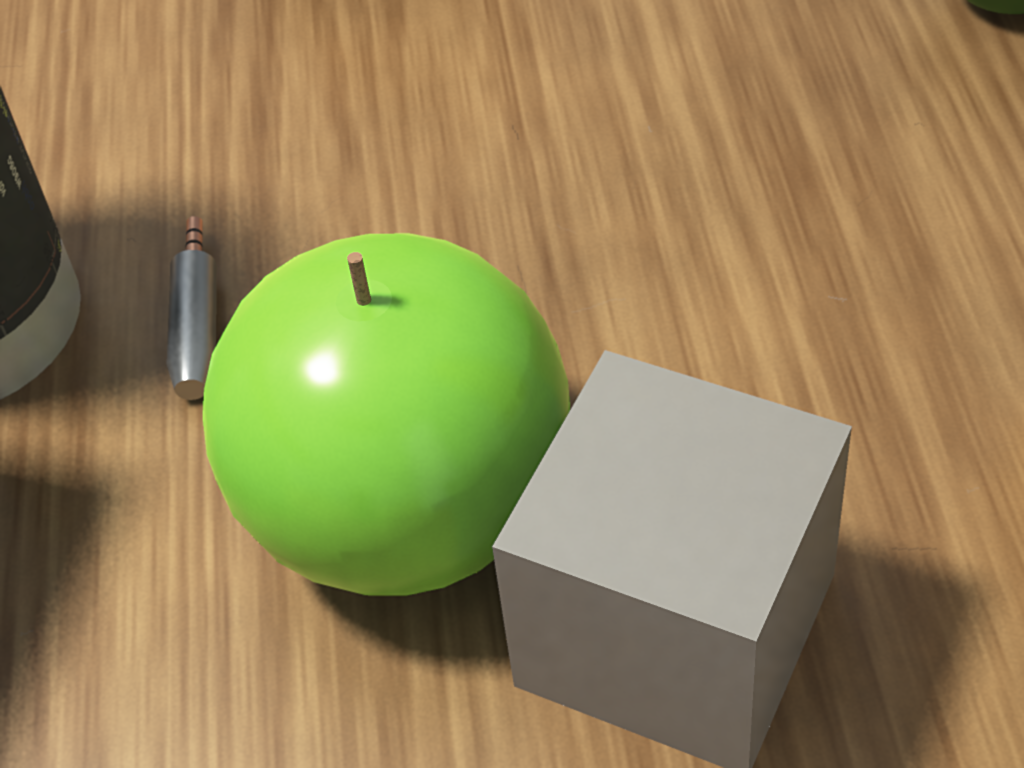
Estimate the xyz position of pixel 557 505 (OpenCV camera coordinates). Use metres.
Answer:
(0.007, 0.019, 0.273)

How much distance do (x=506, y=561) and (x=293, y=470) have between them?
3.8cm

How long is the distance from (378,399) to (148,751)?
0.079 m

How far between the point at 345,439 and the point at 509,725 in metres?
0.061

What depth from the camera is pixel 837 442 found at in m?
0.276

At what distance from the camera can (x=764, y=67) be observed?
1.318 feet

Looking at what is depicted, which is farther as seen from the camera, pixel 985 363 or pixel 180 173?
pixel 180 173

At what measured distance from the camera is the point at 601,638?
275 mm

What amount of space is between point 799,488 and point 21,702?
5.68 inches

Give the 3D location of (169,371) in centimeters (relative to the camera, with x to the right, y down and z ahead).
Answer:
(-6.9, -0.3, 34.7)

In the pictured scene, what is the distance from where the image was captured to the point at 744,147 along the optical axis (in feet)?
1.263

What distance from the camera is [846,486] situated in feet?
1.062

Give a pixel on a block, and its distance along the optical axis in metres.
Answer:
(672,557), 0.265 metres

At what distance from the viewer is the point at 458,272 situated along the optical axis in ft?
0.952

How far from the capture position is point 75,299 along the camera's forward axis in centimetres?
36.7

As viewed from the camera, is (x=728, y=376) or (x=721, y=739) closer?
(x=721, y=739)

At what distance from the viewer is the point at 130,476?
0.339 m
